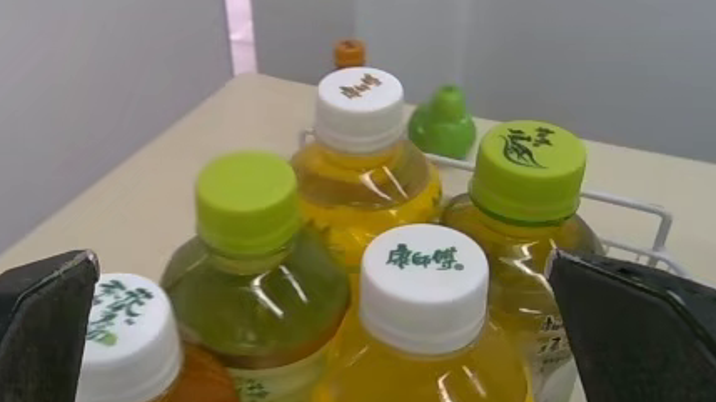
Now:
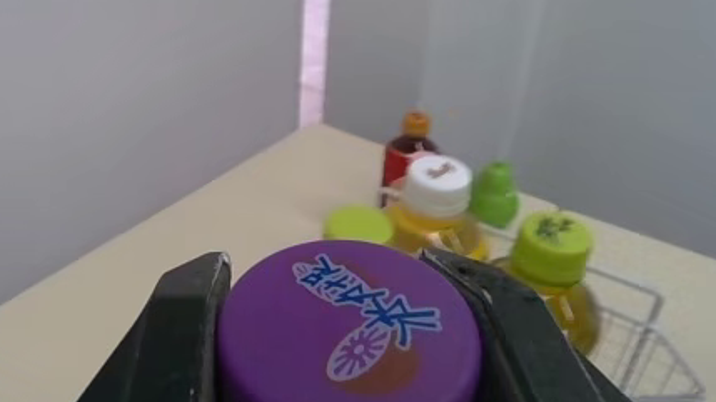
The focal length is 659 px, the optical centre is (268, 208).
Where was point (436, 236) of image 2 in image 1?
[367, 178]
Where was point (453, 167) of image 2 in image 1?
[375, 81]
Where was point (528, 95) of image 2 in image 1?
[472, 13]
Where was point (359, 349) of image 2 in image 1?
moved
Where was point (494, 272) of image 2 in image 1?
on the gripper
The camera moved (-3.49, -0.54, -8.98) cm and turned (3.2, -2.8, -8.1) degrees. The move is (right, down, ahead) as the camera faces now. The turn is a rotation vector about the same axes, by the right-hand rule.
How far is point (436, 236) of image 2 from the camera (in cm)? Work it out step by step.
In image 1: (367, 178)
Lens distortion: small
With the camera's turn undone = (367, 178) rotated by (-3.2, 2.8, 8.1) degrees = (401, 231)
Parallax in x = 401 - 436 = -35 px
Pixels from centre = 401 - 268 = 133 px
Depth = (focal length * move right - pixels from centre * move ahead) / parallax = (659 * (-3.49) - 133 * (-8.98)) / (-35) = (-2299.91 - (-1194.34)) / (-35) = -1105.57 / (-35) = 31.6 cm
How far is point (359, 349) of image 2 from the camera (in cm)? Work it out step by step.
In image 1: it moved, so can't triangulate
Depth ~ 7.2 cm
